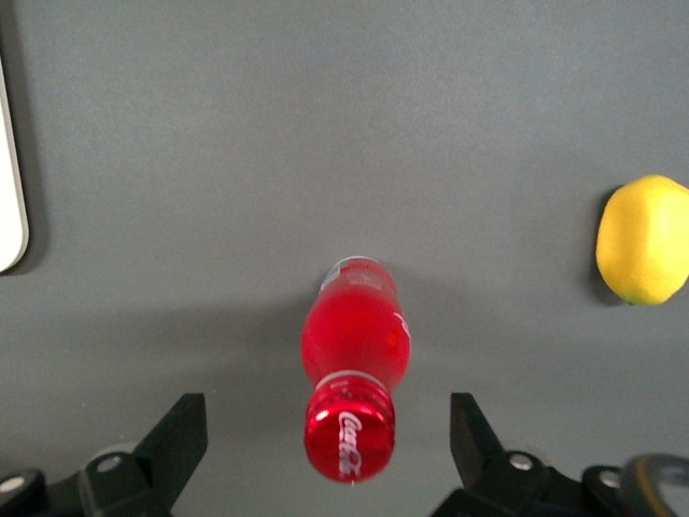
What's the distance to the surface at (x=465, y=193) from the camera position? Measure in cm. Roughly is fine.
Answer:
29
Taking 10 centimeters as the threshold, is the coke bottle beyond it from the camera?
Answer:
yes
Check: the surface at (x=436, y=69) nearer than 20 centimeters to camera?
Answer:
no
